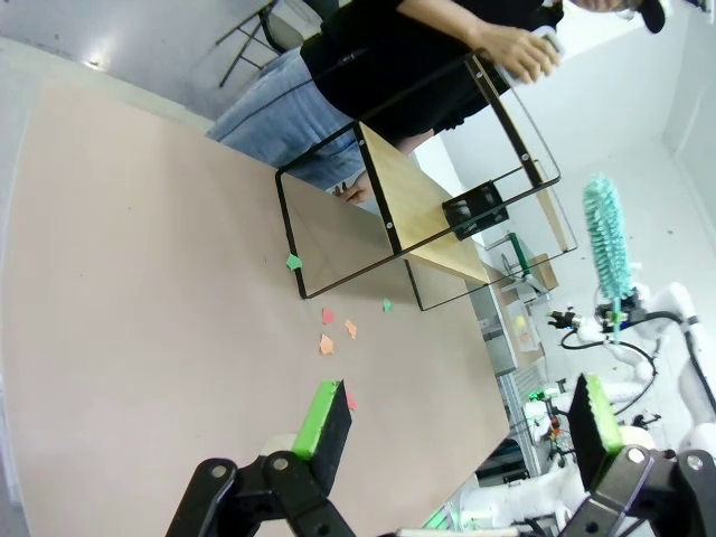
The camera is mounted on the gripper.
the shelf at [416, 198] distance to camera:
61 centimetres.
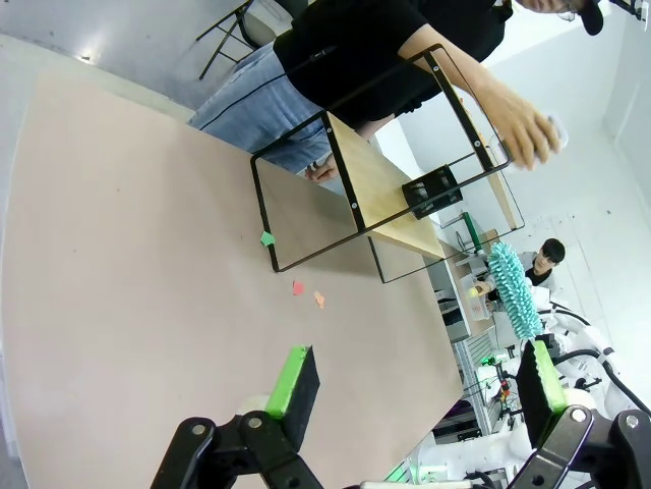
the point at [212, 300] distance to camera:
43 centimetres.
